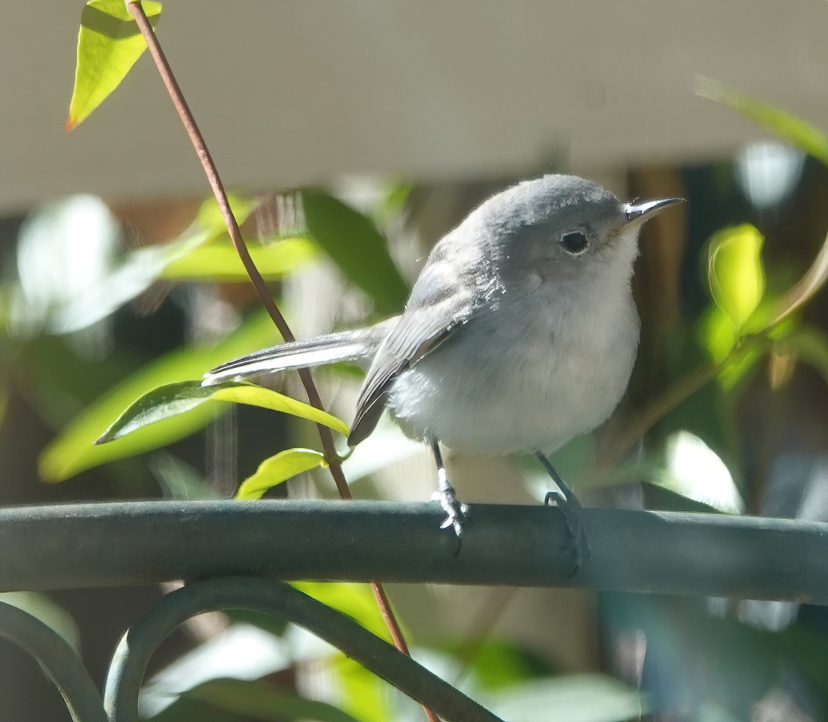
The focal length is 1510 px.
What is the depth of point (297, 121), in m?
0.314
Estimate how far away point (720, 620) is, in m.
0.332
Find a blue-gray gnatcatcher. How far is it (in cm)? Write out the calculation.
Pixel: (501, 334)
Edges: (349, 436), (677, 201)
Size in pixels = √((677 − 349)² + (436 − 201)²) = 403 px
Real size ≈ 8.3 cm
Depth = focal length × real size ÷ size in pixels = 1510 × 8.3 ÷ 403 = 31.1 cm
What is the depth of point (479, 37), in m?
0.313
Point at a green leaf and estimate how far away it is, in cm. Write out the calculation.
Pixel: (199, 397)
Edges: (95, 441), (341, 422)
Size in pixels = √((341 − 95)² + (441 − 422)²) = 247 px
Real size ≈ 4.4 cm
Depth = focal length × real size ÷ size in pixels = 1510 × 4.4 ÷ 247 = 26.9 cm
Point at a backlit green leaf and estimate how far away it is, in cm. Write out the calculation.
Pixel: (131, 390)
Edges: (41, 474), (272, 324)
Size in pixels = √((272 − 41)² + (474 − 324)²) = 275 px
Real size ≈ 5.7 cm
Depth = focal length × real size ÷ size in pixels = 1510 × 5.7 ÷ 275 = 31.3 cm
